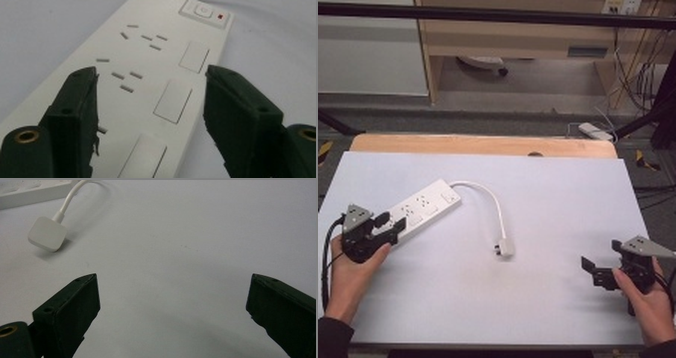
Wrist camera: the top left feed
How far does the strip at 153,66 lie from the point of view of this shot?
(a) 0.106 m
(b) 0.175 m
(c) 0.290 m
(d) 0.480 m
(b) 0.175 m
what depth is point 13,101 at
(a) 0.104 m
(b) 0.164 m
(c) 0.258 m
(b) 0.164 m
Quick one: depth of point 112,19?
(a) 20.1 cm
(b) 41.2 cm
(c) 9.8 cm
(a) 20.1 cm
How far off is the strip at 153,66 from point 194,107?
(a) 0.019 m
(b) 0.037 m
(b) 0.037 m
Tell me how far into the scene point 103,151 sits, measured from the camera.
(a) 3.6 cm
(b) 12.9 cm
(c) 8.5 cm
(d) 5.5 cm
(b) 12.9 cm
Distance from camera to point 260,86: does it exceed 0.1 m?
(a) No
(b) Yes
(b) Yes
